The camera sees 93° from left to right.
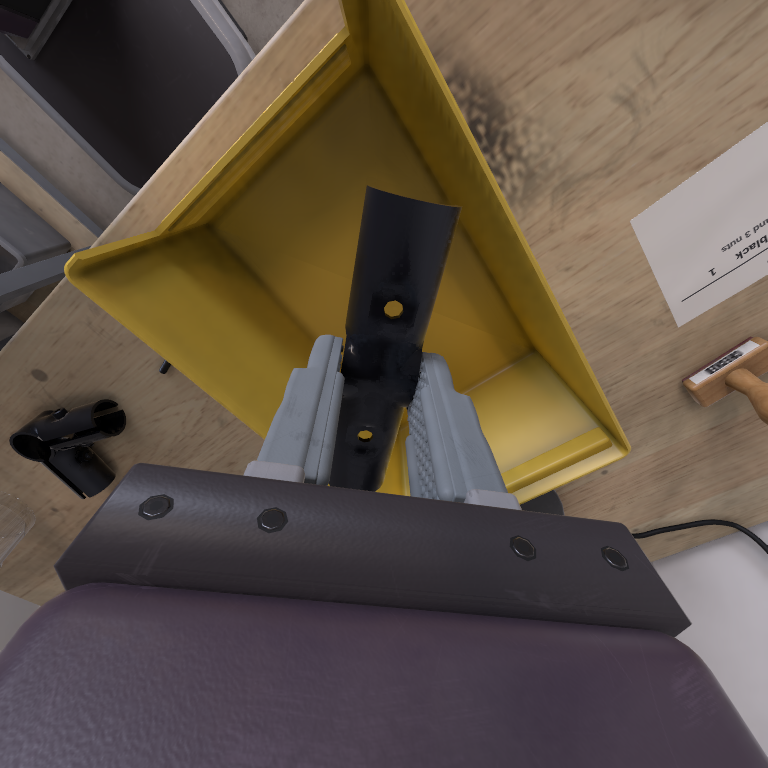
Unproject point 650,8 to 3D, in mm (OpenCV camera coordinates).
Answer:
(142, -200, 192)

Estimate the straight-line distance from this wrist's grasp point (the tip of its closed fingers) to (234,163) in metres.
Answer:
0.122

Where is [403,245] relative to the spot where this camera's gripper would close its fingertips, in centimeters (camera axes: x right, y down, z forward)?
(0.9, -3.9, -3.9)

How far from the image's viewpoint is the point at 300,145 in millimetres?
219

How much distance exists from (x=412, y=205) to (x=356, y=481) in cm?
12.0

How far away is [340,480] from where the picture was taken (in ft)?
0.568

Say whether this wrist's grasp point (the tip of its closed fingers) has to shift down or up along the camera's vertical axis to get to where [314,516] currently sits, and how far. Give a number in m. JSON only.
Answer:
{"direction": "down", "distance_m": 0.027}

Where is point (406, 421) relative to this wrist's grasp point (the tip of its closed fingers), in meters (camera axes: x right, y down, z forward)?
(0.024, 0.039, 0.180)

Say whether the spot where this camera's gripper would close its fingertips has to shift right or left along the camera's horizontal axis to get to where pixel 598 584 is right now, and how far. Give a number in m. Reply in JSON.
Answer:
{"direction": "right", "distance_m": 0.039}

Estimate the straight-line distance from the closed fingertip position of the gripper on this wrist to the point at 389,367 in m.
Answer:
0.016

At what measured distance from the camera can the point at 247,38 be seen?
0.790 metres

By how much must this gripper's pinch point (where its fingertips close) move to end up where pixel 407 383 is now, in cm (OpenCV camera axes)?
(1.2, 0.4, -1.1)

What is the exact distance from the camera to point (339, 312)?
0.276 meters

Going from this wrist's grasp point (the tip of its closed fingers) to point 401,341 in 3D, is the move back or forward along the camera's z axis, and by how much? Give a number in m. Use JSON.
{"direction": "back", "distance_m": 0.020}

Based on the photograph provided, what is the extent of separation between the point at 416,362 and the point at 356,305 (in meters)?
0.032

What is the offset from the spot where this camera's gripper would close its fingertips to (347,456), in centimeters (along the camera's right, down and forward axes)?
(-1.4, 3.8, 1.1)

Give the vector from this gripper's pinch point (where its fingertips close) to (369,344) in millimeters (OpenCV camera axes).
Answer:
(-2, -10, -19)

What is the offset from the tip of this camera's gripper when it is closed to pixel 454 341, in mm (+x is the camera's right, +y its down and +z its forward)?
(60, -30, 137)

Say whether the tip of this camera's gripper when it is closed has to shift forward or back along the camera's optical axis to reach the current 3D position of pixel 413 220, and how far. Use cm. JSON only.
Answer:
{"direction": "back", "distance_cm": 4.3}

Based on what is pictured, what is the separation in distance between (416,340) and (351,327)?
2.5cm
